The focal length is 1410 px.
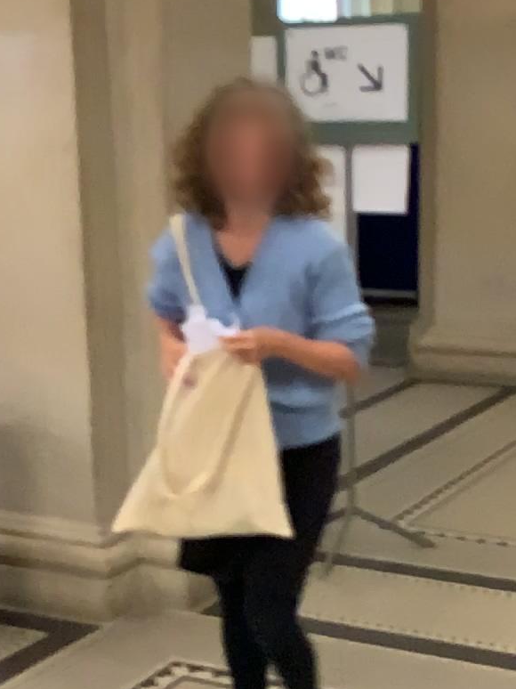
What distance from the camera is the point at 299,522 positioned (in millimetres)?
2976

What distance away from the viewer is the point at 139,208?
420 cm

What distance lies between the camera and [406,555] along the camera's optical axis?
4665mm

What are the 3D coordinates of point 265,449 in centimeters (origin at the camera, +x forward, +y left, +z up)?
(287, -2, -21)

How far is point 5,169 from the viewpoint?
14.0 ft

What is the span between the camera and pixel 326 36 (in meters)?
4.69

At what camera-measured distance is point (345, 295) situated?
9.49 ft

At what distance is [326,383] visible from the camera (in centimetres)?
289

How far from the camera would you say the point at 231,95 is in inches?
112

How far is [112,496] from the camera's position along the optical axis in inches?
167
